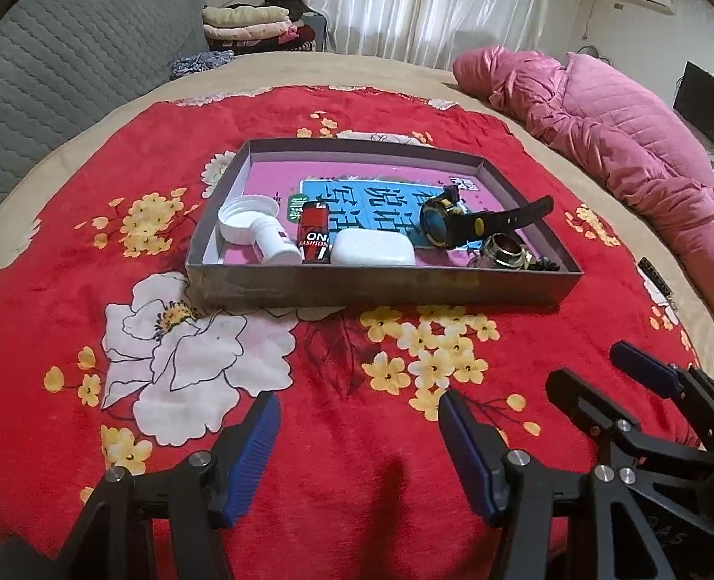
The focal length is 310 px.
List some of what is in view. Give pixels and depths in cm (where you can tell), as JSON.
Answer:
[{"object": "black-and-yellow watch", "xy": [467, 218], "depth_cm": 22.1}, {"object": "red lighter", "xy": [315, 234], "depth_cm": 23.3}, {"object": "red flowered blanket", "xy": [339, 417], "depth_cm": 15.8}, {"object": "white case", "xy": [374, 248], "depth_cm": 21.3}, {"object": "white bottle", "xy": [276, 242], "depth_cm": 19.7}, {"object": "pink quilted duvet", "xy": [619, 152]}]

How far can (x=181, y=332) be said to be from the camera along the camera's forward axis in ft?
0.559

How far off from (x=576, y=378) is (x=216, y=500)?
5.70 inches

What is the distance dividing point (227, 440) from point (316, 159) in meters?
0.333

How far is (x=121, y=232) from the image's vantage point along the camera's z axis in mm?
236

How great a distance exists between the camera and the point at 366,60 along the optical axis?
4.040 ft

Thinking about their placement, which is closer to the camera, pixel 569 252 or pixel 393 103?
pixel 569 252

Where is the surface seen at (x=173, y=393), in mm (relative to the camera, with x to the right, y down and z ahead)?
(-103, 55, 145)

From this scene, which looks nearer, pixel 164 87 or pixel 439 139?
pixel 439 139

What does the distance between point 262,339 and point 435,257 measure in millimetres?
148

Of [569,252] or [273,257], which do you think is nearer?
[273,257]

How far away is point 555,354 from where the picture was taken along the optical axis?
20.1cm

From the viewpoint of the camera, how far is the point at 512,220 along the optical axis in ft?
0.734

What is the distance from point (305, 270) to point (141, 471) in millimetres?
148

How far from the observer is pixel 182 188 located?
28.4cm

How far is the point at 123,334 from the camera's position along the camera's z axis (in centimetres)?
15.8

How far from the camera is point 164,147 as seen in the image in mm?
359

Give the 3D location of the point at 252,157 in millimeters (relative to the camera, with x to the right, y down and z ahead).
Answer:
(-124, -160, 333)
